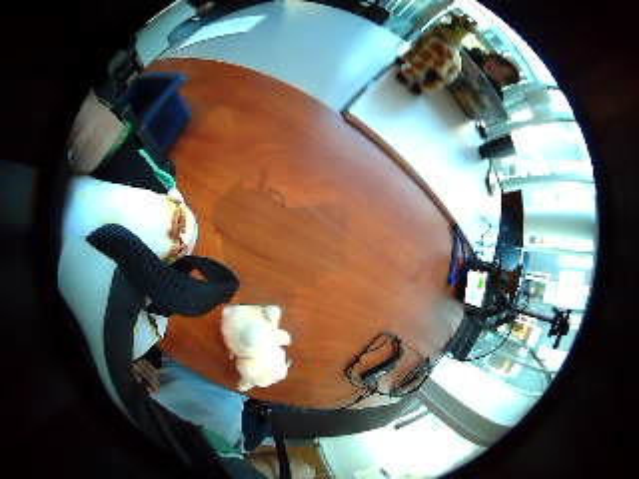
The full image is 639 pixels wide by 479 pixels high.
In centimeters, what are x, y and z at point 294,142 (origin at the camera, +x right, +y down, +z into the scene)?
(-4.5, -13.4, 20.7)

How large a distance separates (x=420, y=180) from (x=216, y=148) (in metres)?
0.37

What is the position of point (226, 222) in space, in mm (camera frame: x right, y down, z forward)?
(-137, -11, 189)

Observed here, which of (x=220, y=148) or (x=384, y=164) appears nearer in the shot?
(x=220, y=148)

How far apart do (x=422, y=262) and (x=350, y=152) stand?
0.882 feet

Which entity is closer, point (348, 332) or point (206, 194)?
point (206, 194)

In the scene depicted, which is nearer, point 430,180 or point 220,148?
point 220,148

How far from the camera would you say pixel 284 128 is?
0.661 ft

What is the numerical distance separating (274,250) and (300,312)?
4.28 inches

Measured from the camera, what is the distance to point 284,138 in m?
0.20

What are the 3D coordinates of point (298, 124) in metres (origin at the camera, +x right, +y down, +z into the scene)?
(-0.041, -0.169, 0.207)

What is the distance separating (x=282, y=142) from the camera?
0.20 m

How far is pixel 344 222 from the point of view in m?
0.23

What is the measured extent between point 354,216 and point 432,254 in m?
0.22

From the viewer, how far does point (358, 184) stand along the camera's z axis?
0.24m

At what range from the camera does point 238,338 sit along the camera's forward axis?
5.03 inches

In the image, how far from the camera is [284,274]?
213mm

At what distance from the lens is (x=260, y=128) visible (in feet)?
0.63

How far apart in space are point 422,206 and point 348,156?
18.8 cm

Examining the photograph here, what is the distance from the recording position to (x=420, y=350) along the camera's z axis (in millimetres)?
326

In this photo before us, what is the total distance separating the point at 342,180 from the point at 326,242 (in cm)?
10.0
